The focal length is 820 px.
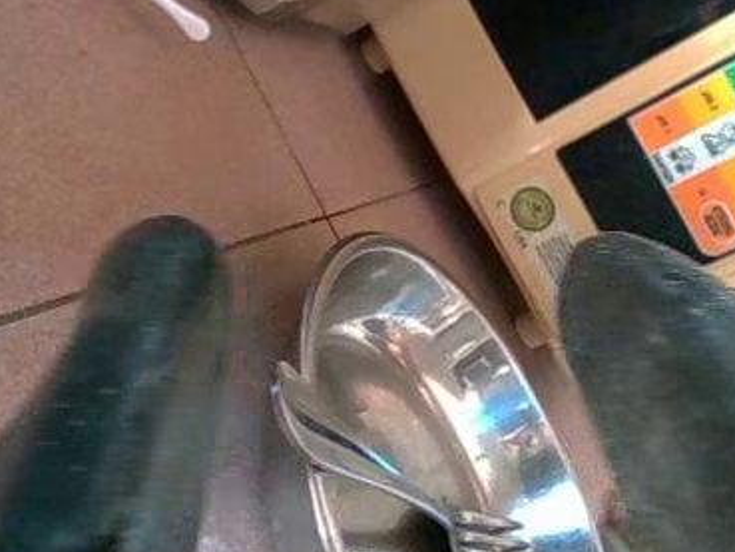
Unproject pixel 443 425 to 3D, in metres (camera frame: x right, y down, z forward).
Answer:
(0.026, 0.051, 0.278)

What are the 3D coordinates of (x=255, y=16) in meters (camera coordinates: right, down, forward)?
(-0.044, -0.102, 0.305)

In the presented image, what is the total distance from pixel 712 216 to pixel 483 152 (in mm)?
99

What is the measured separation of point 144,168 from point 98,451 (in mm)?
161

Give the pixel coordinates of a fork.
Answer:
[395, 493]

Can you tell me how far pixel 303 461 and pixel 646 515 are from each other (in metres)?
0.092

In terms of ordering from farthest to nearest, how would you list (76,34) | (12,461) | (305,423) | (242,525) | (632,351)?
(76,34) → (242,525) → (305,423) → (632,351) → (12,461)

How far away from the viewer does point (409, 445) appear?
10.45 inches

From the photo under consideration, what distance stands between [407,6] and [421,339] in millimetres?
163

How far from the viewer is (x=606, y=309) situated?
90 mm

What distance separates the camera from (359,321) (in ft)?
0.842

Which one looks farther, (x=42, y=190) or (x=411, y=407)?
(x=411, y=407)

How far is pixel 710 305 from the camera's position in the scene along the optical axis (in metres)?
0.078

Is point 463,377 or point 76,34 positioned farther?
point 463,377

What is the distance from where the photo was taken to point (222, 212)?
0.234m

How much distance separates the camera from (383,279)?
25.1 cm

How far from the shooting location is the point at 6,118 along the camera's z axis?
0.575 feet

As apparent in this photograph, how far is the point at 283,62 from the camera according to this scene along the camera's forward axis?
0.311 m
